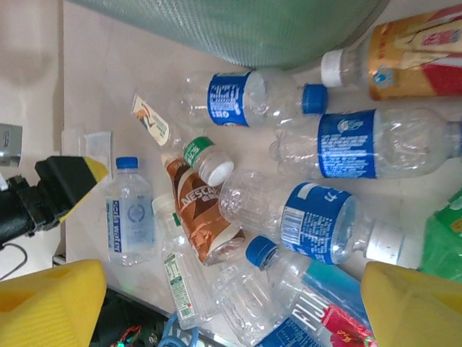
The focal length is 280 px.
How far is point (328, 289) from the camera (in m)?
0.243
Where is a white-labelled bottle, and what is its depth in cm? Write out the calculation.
Position in the image: (128, 193)
Edge pixels: (126, 156), (132, 265)
Size in the image = √((132 - 126)² + (265 - 156)²) = 109 px
Physical size ≈ 16.1 cm
Distance = focal length · physical size / size in the image = 280 · 16.1 / 109 = 41.4 cm
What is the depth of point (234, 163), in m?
0.349
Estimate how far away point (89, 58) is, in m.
0.565
